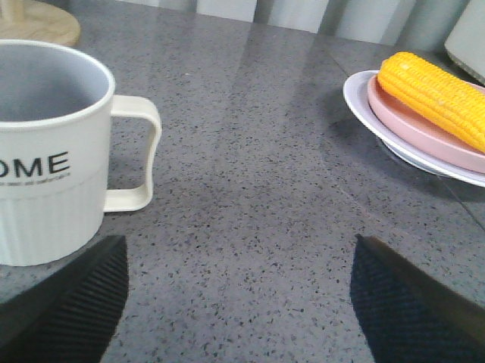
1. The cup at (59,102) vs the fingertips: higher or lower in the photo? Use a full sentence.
In the photo, the cup at (59,102) appears higher than the fingertips.
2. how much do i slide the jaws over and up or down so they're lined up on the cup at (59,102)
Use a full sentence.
In the wrist camera view, aligning the jaws with the cup takes a move of 11.0 centimeters left and 3.2 centimeters up.
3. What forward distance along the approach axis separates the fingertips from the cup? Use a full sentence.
The axial distance from the jaws to the cup is 12.8 centimeters.
